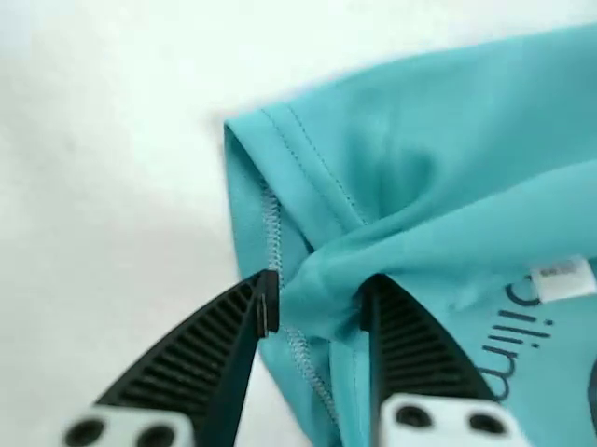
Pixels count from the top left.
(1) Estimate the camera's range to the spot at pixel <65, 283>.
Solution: Approximately 0.172 m
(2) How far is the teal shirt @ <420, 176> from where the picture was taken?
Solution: Approximately 0.135 m
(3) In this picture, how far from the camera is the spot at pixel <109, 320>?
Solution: Approximately 0.173 m
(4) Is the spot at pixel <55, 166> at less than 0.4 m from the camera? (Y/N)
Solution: Y
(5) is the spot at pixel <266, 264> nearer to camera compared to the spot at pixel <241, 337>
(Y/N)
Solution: N
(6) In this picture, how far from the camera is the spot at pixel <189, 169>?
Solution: Approximately 0.157 m
